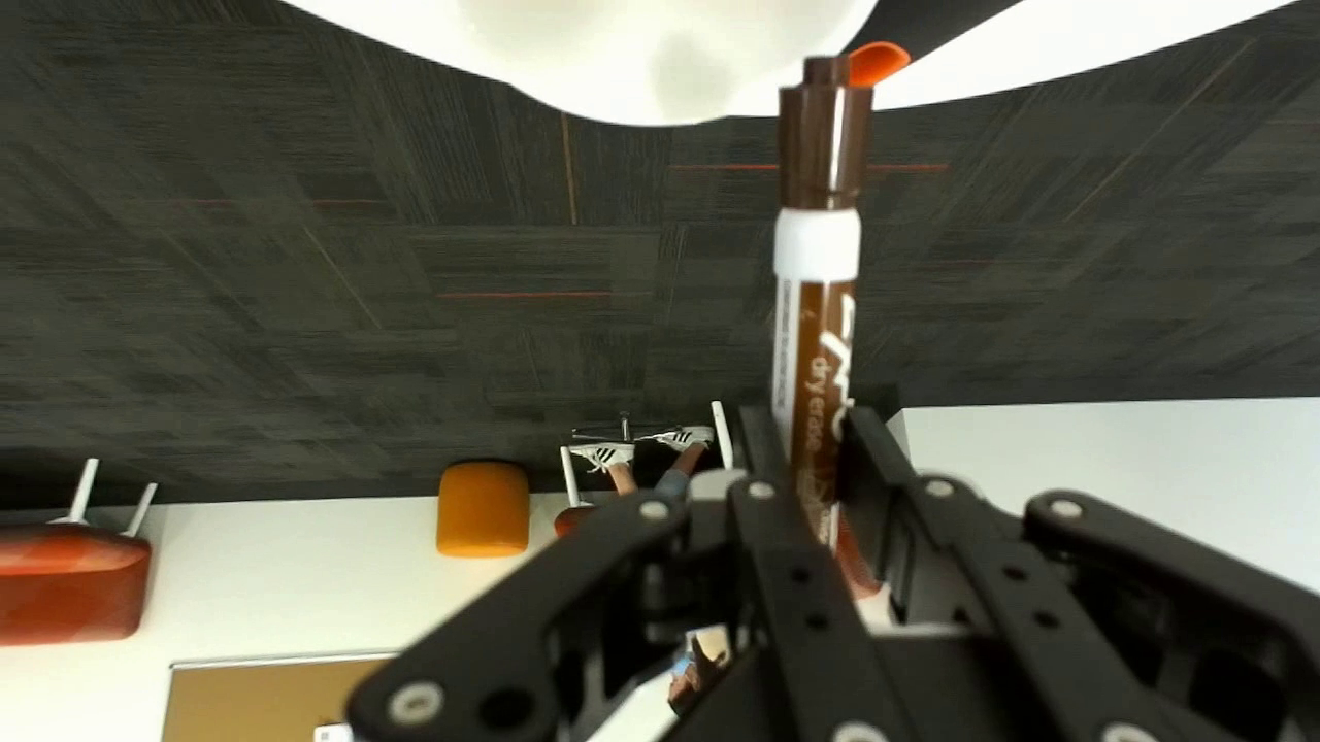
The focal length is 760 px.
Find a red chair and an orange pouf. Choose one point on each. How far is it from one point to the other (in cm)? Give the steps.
Red chair: pixel (69, 581), depth ~ 404.9 cm
Orange pouf: pixel (482, 510), depth ~ 414.4 cm
Gap across the image ~ 221.0 cm
Depth gap = 414.4 - 404.9 = 9.5 cm
Straight-line distance = sqrt(gap across the image**2 + depth gap**2) = sqrt(221.0**2 + 9.5**2) = 221.2 cm
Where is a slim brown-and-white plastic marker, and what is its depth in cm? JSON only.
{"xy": [817, 278], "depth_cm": 15.7}
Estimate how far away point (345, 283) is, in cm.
222.6
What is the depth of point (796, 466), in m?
0.169
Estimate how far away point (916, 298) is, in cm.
257.7
